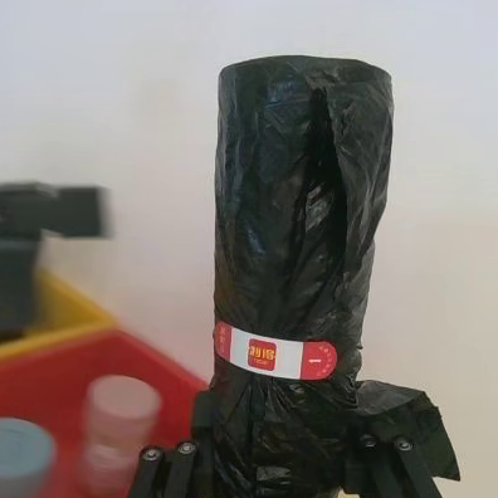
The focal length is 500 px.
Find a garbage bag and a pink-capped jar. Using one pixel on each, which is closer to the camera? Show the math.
Garbage bag: pixel (303, 147), depth ≈ 10.3 cm
Pink-capped jar: pixel (122, 408), depth ≈ 34.3 cm
Comparison: 10.3 < 34.3
Closer: garbage bag
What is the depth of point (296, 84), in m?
0.099
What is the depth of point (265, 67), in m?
0.101
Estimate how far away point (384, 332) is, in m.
0.361
